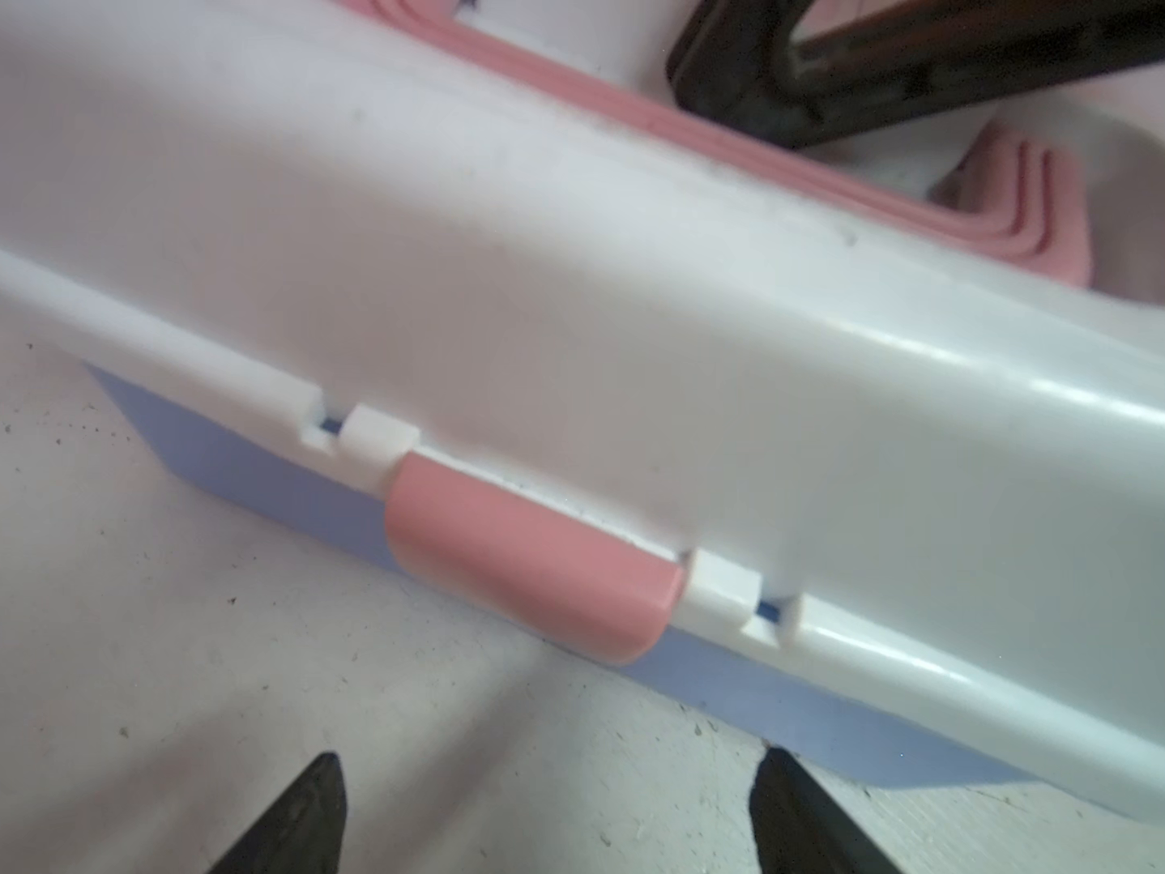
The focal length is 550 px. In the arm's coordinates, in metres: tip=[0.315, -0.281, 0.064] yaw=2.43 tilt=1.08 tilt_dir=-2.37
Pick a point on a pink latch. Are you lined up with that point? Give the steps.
Pink latch: at (531, 572)
Going straight down, the gripper lands at: (508, 822)
Error right in the image ≈ -0.007 m, ignoring height (the point only appears right of the landing spot because of the viewpoint)
Error up in the image ≈ 0.025 m
Image right, in the arm's axes = (cos(yaw), sin(yaw)) = (cos(2.43), sin(2.43)) = (-0.757, 0.653)
Image up, in the arm's axes = (-sin(yaw), cos(yaw)) = (-0.653, -0.757)
Move = error right * image right + error up * image up = -0.007 * (-0.757, 0.653) + 0.025 * (-0.653, -0.757) = (-0.011, -0.023) m
Target = tip + move = (0.315, -0.281) + (-0.011, -0.023) = (0.304, -0.304) m
Length of the move = sqrt((-0.011)^2 + (-0.023)^2) = 0.025 m
Lined up (within 0.02 m)? 0.025 >= 0.02, so no
